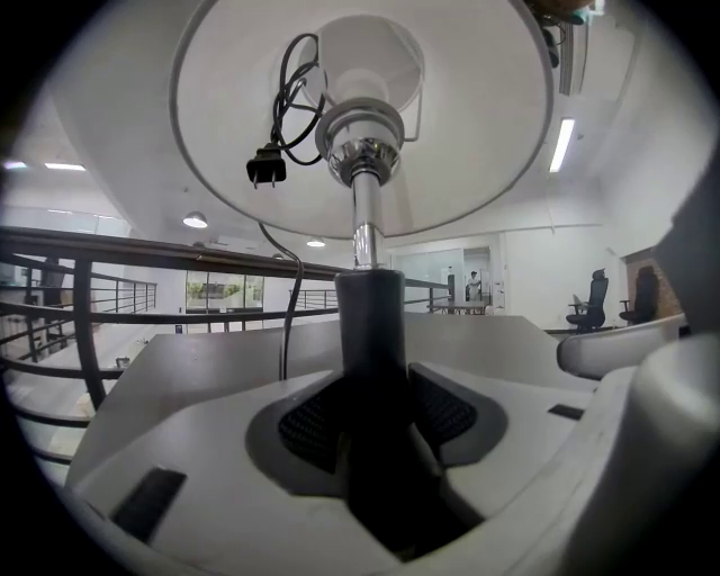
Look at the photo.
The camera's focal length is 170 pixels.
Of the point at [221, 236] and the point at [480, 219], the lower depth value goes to the point at [480, 219].
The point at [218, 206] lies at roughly 12.1ft from the camera.
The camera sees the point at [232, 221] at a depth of 15.0ft.
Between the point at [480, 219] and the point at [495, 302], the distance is 7.6ft.
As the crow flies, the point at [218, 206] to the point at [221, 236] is 5.0ft.
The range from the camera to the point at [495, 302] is 13.1ft.
